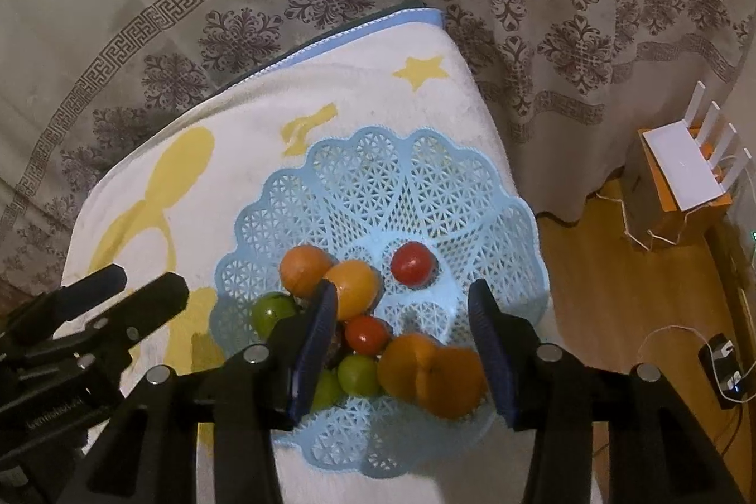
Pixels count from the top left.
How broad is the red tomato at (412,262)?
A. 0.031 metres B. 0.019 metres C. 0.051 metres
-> A. 0.031 metres
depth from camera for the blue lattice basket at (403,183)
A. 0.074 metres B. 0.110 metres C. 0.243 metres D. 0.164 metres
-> C. 0.243 metres
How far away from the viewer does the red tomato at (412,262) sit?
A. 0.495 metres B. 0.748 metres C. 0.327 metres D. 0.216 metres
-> D. 0.216 metres
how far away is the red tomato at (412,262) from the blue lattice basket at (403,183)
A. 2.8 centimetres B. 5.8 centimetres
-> B. 5.8 centimetres
